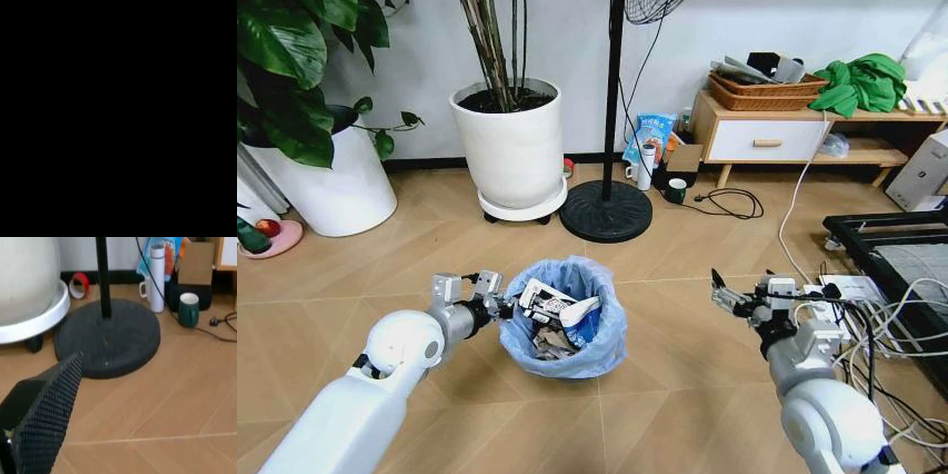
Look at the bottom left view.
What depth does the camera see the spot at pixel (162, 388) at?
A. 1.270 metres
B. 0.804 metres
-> B. 0.804 metres
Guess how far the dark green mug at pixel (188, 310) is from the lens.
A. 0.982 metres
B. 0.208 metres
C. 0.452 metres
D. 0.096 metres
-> A. 0.982 metres
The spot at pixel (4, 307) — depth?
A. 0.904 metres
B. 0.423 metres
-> A. 0.904 metres
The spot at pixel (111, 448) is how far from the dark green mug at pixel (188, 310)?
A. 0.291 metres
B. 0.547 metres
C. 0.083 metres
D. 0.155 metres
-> B. 0.547 metres
